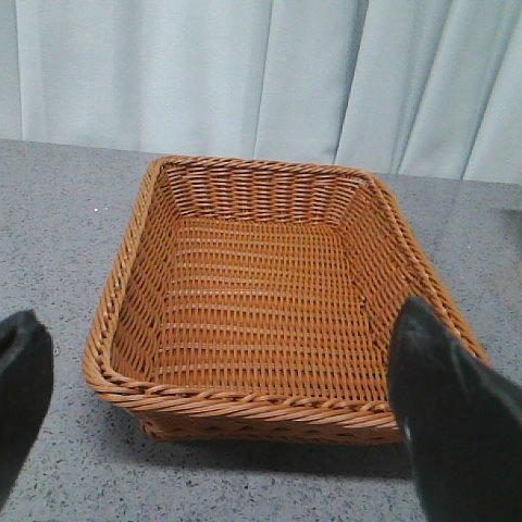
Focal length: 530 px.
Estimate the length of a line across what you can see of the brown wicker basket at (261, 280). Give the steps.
True size ≈ 24.1 cm
Edges: (103, 296), (454, 304)
Apparent size = √((454 − 103)² + (304 − 296)²) = 351 px
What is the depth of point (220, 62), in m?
0.684
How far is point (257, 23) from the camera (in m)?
0.652
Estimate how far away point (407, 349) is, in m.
0.098
